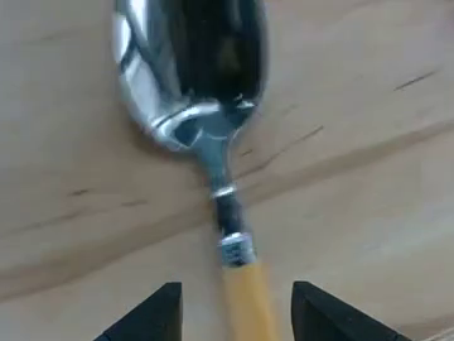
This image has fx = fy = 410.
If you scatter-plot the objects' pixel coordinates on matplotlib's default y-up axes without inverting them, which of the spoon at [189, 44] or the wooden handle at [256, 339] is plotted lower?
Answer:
the spoon
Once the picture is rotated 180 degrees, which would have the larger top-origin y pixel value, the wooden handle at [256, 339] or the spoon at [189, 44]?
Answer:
the spoon
